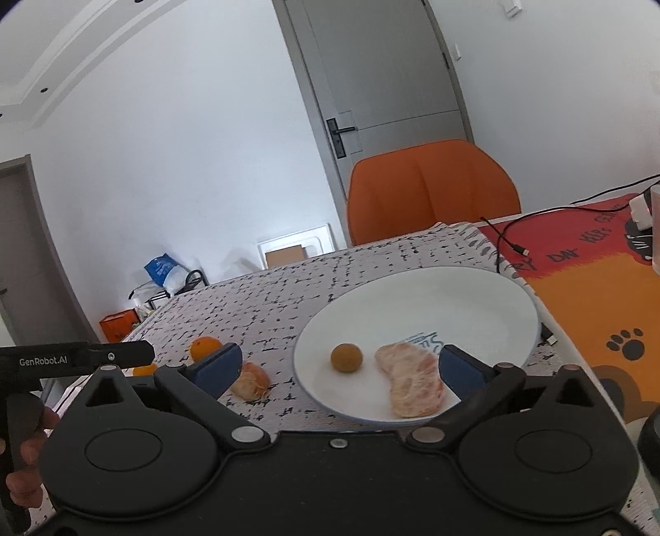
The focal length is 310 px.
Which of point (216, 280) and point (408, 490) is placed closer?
point (408, 490)

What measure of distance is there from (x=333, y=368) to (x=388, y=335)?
67 mm

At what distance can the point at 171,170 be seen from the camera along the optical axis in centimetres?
173.5

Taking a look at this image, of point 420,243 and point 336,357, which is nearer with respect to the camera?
point 336,357

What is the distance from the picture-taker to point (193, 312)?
519mm

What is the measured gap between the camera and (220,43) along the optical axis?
1.399 m

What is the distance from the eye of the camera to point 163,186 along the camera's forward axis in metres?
1.781

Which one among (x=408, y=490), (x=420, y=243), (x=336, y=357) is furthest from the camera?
(x=420, y=243)

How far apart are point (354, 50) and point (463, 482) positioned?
1867 mm

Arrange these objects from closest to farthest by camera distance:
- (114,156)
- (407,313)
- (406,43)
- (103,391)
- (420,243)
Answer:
1. (103,391)
2. (407,313)
3. (420,243)
4. (406,43)
5. (114,156)

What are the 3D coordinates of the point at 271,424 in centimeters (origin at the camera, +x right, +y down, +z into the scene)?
(-5.6, 12.5, 22.7)

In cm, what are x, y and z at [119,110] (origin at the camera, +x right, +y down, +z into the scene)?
(-157.8, -116.3, 155.7)

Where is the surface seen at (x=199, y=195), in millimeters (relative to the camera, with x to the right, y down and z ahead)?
(-897, -494, 1793)

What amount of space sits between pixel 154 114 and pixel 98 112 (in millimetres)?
608

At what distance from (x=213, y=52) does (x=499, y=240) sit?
1945mm

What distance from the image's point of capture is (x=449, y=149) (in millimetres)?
792

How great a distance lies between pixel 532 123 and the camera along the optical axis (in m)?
0.876

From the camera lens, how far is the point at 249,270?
5.933ft

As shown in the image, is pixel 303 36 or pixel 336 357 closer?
pixel 336 357

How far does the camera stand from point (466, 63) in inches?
47.48

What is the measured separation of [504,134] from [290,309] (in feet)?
4.203

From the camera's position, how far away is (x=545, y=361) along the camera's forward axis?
194mm

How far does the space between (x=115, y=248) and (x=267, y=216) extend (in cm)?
135.4
